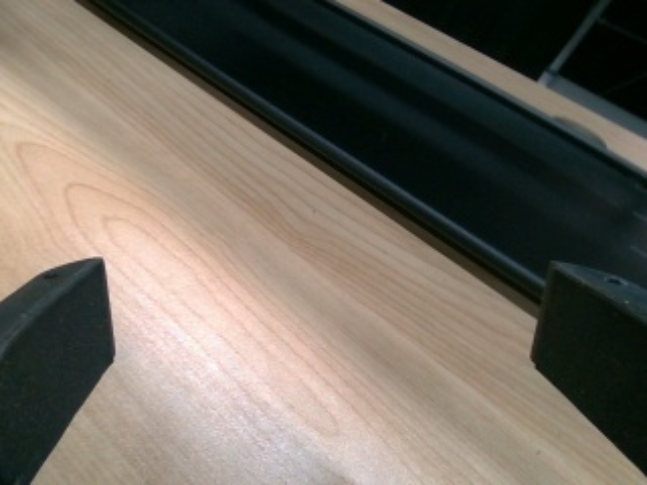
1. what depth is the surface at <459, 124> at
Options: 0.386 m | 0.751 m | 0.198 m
0.386 m
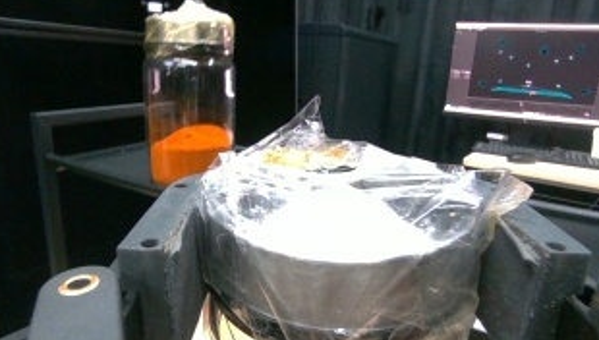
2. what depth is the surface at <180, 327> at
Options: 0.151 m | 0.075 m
0.075 m
